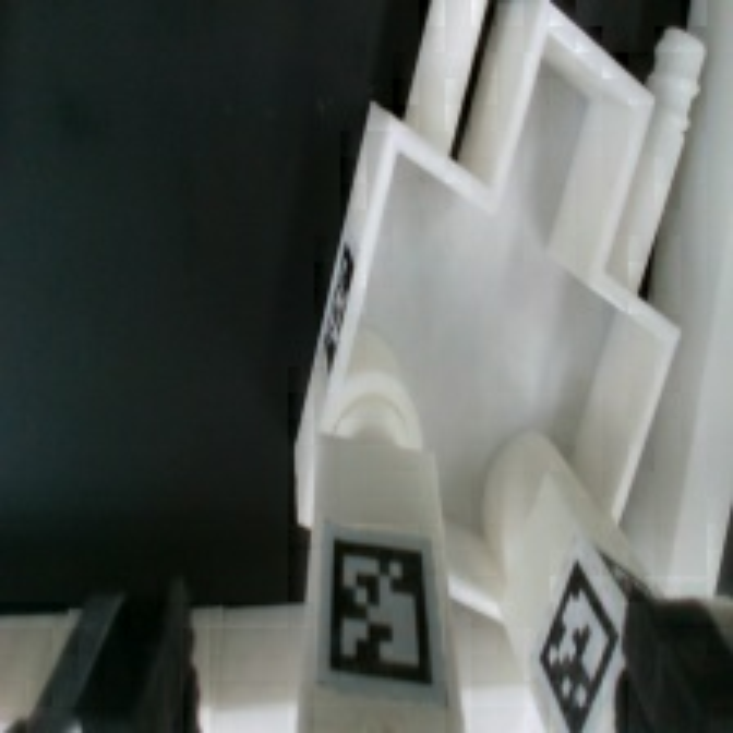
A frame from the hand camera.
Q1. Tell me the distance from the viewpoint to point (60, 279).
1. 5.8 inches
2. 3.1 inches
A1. 1. 5.8 inches

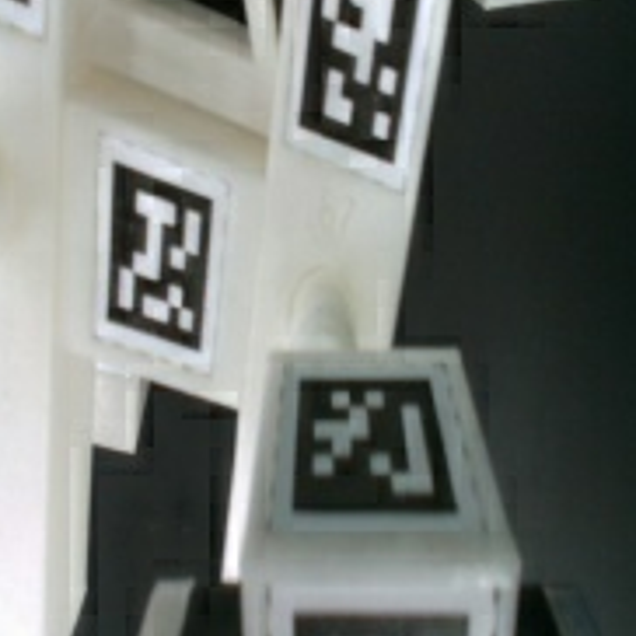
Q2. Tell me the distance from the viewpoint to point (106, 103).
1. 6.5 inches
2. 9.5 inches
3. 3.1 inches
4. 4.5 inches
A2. 4. 4.5 inches

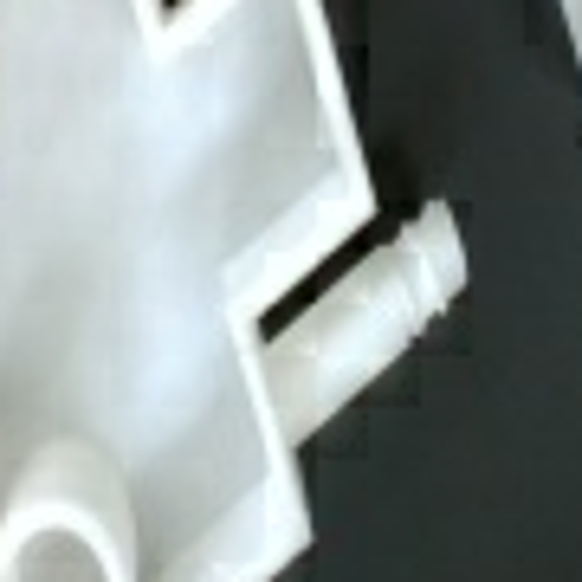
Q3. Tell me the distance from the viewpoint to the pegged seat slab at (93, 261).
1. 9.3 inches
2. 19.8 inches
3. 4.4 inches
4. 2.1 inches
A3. 1. 9.3 inches

